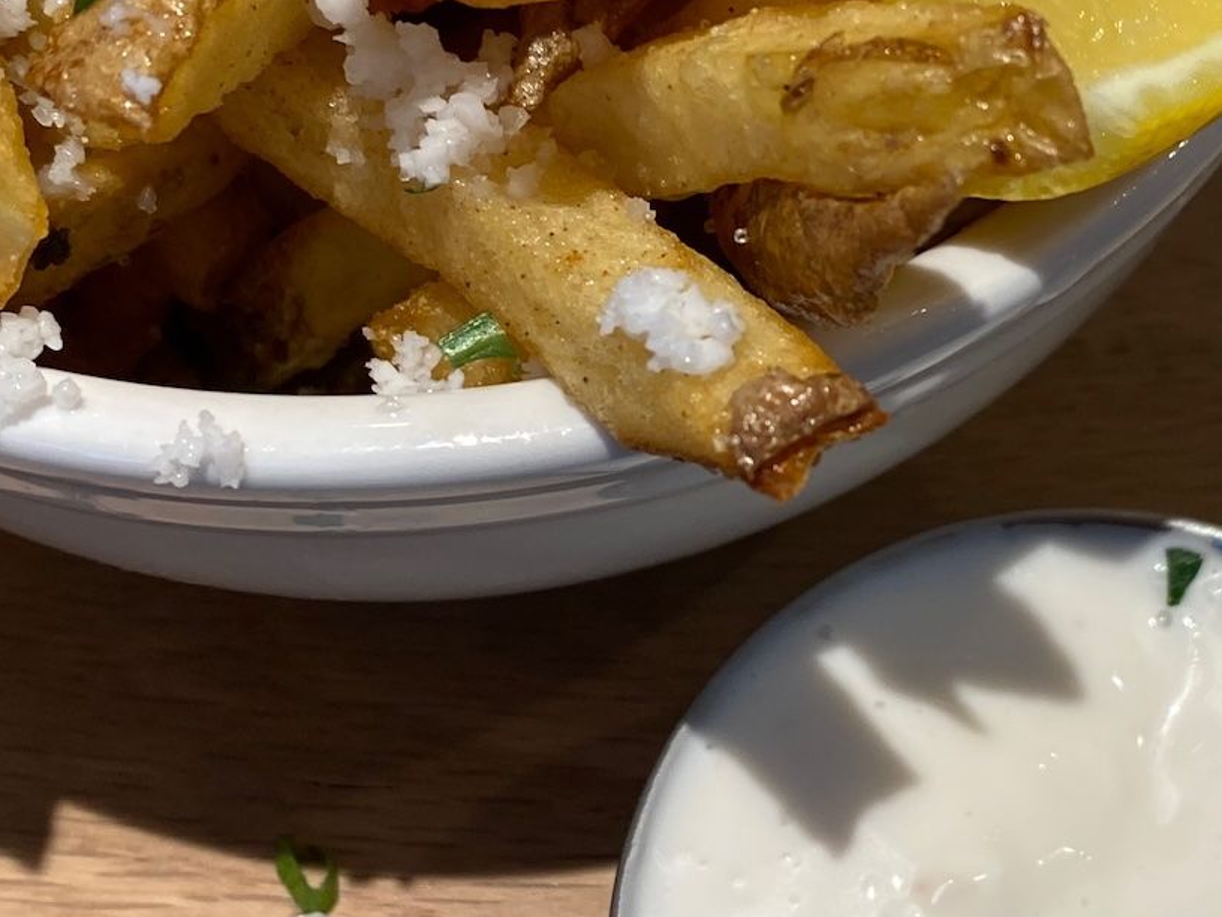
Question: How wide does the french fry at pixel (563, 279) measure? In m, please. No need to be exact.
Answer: approx. 0.01 meters

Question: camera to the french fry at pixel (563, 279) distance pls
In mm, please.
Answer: approx. 165 millimeters

